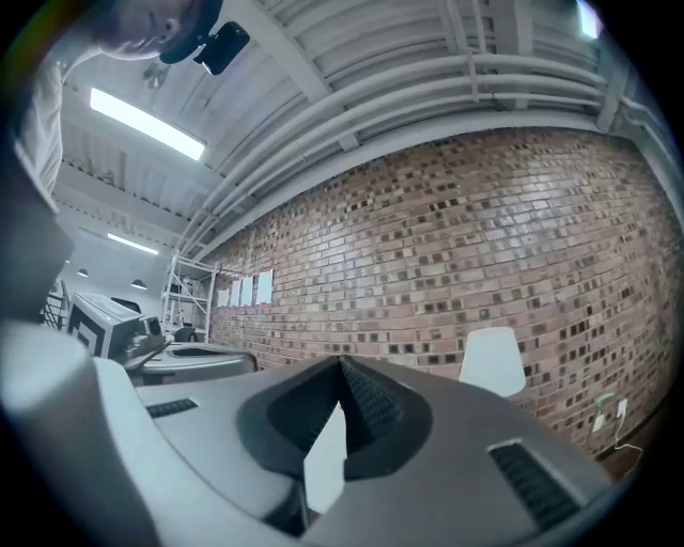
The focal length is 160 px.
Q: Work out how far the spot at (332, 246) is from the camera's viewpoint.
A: 3.4 feet
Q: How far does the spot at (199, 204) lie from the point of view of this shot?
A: 6.6 feet
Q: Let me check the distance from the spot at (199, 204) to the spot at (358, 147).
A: 8.5 feet
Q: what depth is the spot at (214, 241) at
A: 7.9 feet
